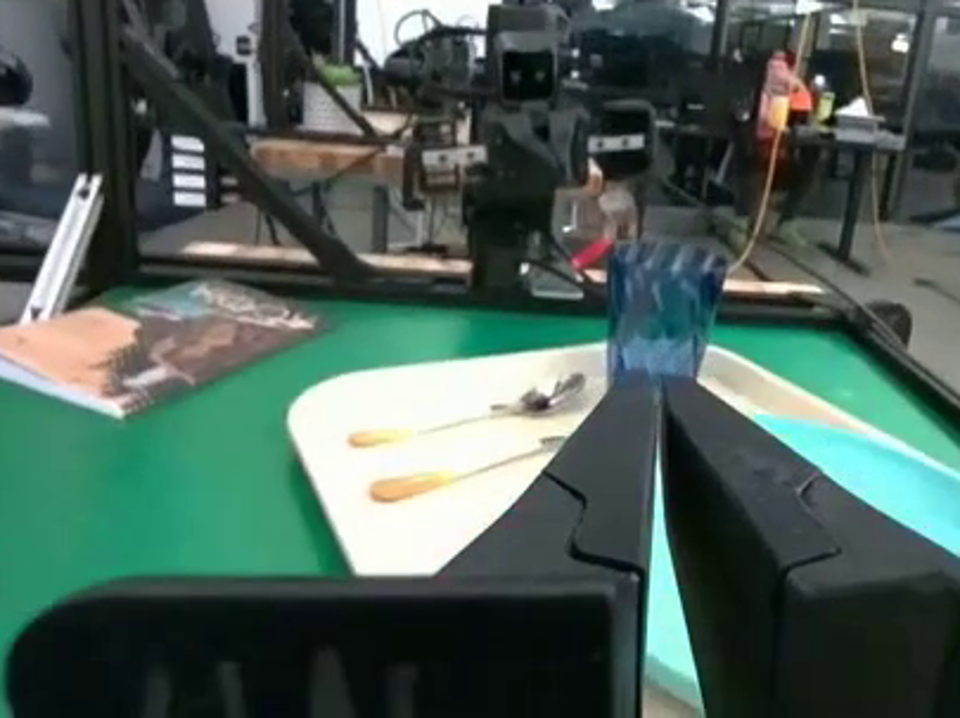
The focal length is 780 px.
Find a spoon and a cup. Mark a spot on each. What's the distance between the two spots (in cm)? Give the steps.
Spoon: pixel (541, 399), depth: about 55.7 cm
Cup: pixel (667, 276), depth: about 54.7 cm
Difference across the image: about 12.5 cm
Depth difference = 55.7 - 54.7 = 1.0 cm
Distance = sqrt(difference across the image^2 + depth difference^2) = sqrt(12.5^2 + 1.0^2) = 12.5 cm
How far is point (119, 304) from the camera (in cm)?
65.7
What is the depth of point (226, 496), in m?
0.428
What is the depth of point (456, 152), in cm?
59.1
